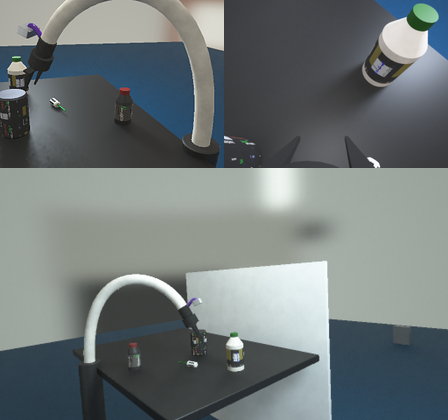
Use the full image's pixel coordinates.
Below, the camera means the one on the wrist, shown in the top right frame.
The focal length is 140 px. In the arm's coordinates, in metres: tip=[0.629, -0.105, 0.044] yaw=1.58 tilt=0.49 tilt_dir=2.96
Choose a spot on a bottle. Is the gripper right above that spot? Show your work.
Bottle: pixel (399, 45)
Where the gripper would land: (320, 141)
Error right in the picture ≈ 0.093 m
Error up in the picture ≈ 0.108 m
Picture right, in the arm's axes = (cos(yaw), sin(yaw)) = (cos(1.58), sin(1.58)) = (-0.009, 1.000)
Picture up, in the arm's axes = (-sin(yaw), cos(yaw)) = (-1.000, -0.009)
Move = error right * picture right + error up * picture up = 0.093 * (-0.009, 1.000) + 0.108 * (-1.000, -0.009) = (-0.109, 0.092) m
Goal = tip + move = (0.629, -0.105) + (-0.109, 0.092) = (0.520, -0.013) m
Distance to move = sqrt((-0.109)^2 + 0.092^2) = 0.143 m
Lined up (within 0.02 m)? 0.143 >= 0.02, so no
